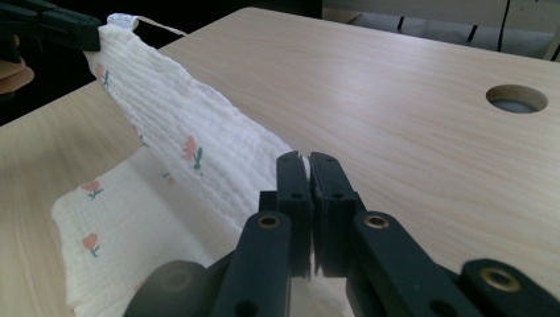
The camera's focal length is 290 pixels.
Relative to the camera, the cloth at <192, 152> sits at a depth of 16.5cm.
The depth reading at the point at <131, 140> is 35.7cm.
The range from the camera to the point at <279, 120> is 32.6cm.
